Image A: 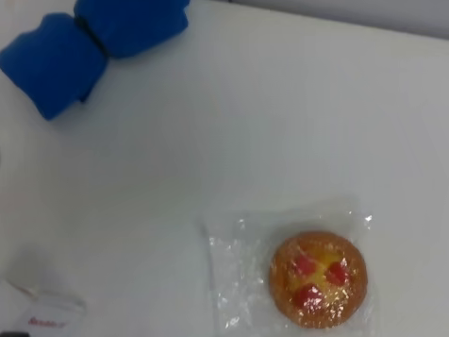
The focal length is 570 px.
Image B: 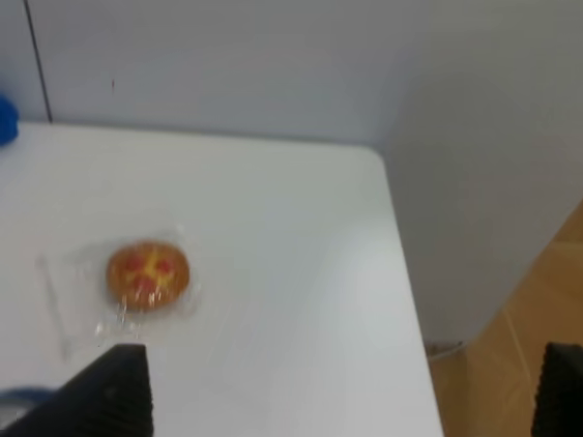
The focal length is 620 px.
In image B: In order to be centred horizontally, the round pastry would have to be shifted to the right.
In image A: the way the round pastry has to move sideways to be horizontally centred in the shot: left.
